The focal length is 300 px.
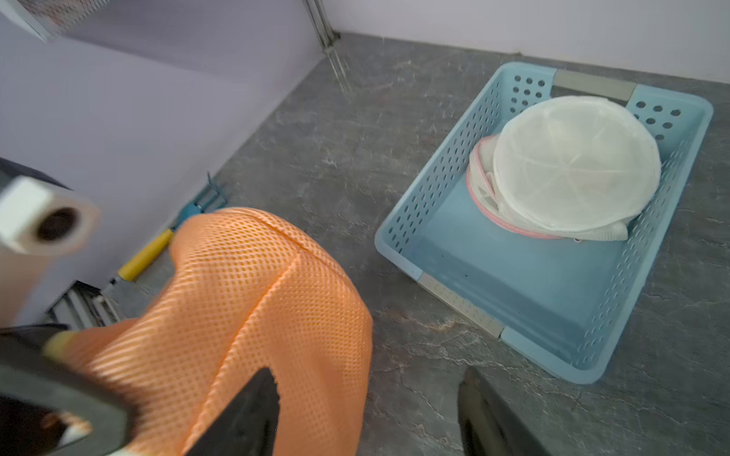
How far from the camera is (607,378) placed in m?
0.283

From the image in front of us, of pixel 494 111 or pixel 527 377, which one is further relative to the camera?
pixel 494 111

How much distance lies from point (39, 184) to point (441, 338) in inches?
13.13

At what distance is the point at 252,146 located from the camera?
594 mm

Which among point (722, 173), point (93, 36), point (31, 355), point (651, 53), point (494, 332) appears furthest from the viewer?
point (93, 36)

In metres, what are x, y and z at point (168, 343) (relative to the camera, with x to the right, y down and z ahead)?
(-0.094, 0.051, 0.146)

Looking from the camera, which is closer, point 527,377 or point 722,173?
point 527,377

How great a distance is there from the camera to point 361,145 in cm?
50.9

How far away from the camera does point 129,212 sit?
1.838ft

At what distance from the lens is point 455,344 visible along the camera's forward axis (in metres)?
0.330

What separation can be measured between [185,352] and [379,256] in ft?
0.912

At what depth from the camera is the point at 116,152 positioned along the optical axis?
510 millimetres

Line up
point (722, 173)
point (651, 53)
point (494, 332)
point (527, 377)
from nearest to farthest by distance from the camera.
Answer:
point (494, 332) → point (527, 377) → point (722, 173) → point (651, 53)

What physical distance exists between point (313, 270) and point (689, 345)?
344 mm

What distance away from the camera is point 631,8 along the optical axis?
1.231ft

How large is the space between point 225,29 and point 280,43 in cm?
12.9

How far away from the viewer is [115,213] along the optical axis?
0.544m

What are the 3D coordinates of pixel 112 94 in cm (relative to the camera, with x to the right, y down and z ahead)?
(-40.8, -20.2, 47.7)

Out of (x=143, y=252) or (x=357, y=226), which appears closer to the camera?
(x=357, y=226)

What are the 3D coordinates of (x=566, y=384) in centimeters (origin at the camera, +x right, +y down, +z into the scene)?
(18.8, 13.6, 28.8)

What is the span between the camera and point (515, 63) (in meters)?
0.380

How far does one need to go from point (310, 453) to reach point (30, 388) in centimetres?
13.0

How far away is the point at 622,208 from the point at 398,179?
0.260 m
